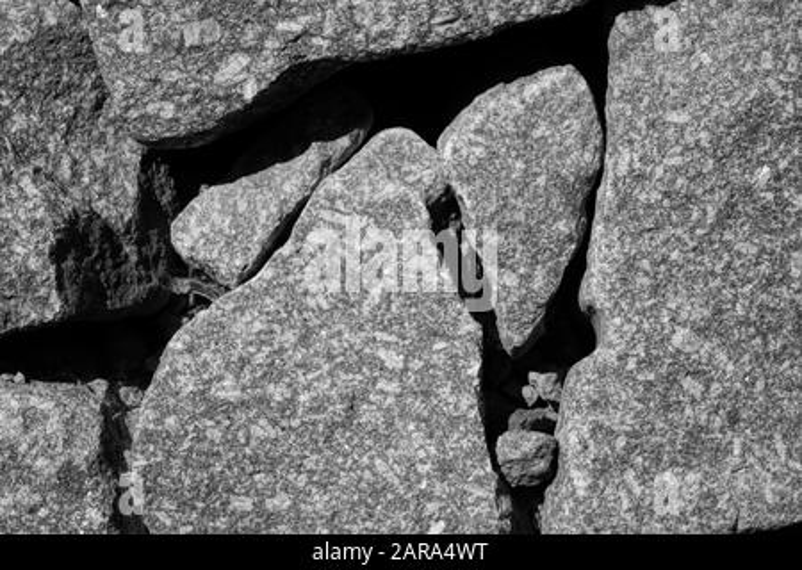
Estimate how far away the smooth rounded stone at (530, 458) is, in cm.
255.9
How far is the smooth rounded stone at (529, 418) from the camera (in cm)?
264.8
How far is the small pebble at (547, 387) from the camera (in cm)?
266.2
